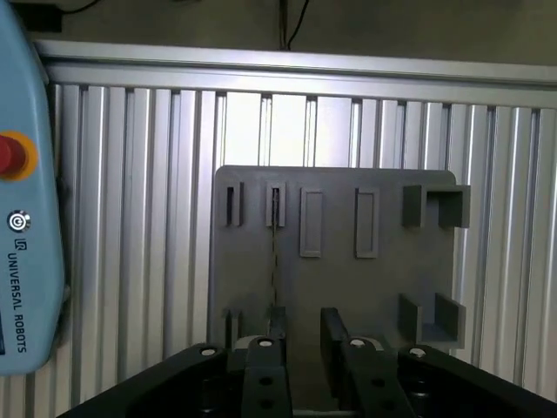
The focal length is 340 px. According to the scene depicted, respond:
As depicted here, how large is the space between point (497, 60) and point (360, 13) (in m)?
0.490

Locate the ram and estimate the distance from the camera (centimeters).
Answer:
(276, 248), 29.4 centimeters

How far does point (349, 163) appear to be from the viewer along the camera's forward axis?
0.991 feet

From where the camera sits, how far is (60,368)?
0.985 feet

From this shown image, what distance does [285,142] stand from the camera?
30.0 centimetres

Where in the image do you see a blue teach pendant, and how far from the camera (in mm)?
(26,219), 259 mm

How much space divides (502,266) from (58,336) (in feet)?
1.314

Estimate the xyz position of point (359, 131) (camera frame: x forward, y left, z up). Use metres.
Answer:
(0.302, -0.072, 0.072)

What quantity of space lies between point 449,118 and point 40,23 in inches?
54.38

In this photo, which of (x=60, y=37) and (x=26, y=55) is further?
(x=60, y=37)

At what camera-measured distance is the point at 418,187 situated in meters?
0.263

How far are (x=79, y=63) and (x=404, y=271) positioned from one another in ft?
1.111

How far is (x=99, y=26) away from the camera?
114.5 centimetres

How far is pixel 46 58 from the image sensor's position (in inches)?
11.76

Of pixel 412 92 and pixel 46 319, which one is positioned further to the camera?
pixel 412 92

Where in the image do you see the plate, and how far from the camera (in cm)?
(335, 282), 29.5 cm

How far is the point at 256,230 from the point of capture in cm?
29.3

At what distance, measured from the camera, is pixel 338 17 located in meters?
1.131

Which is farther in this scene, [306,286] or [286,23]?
[286,23]

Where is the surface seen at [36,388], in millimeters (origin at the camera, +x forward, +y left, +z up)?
(300, 214, -156)
